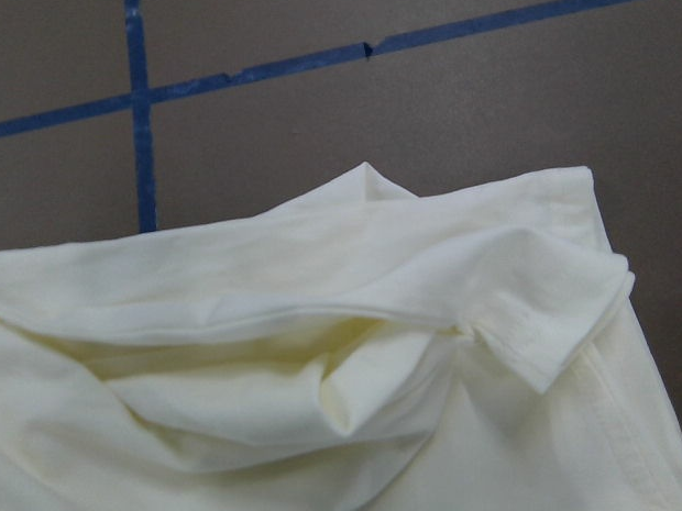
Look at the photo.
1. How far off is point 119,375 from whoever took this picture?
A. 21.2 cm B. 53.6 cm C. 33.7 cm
A.
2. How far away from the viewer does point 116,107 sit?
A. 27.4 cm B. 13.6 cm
A.
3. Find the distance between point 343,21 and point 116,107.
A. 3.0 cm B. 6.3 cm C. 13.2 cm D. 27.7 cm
C.
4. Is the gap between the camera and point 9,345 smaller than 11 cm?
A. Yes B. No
B.
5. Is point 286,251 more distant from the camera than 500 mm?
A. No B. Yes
A.
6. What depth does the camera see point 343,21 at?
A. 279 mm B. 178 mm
A.
